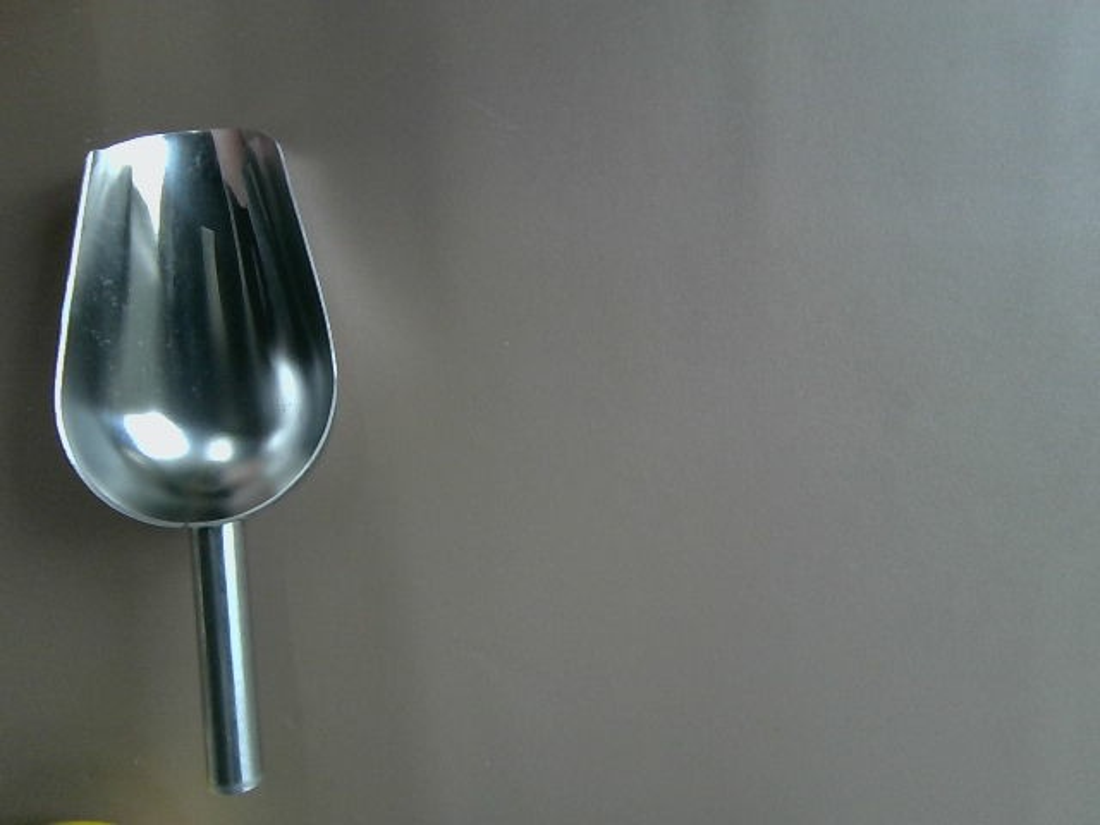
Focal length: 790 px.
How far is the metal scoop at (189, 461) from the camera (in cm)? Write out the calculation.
Physical size ≈ 8.2 cm
Edge pixels: (71, 461), (311, 461)
Size in pixels = 311 - 71 = 240 px
Distance from the camera = focal length * physical size / size in pixels = 790 * 8.2 / 240 = 27.0 cm
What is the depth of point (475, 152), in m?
0.312
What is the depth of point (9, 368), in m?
0.314
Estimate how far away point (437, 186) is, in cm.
31.3
